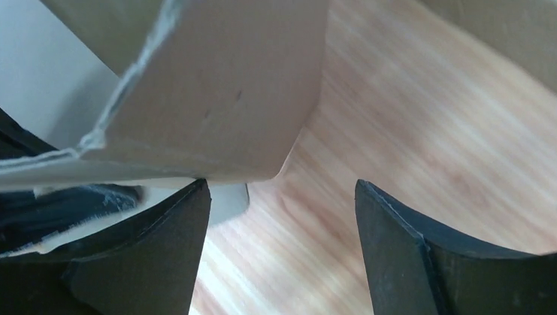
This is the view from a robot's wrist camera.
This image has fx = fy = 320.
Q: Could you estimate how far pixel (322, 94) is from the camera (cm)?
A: 21
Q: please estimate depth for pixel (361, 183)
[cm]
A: 14
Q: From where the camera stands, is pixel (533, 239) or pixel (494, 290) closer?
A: pixel (494, 290)
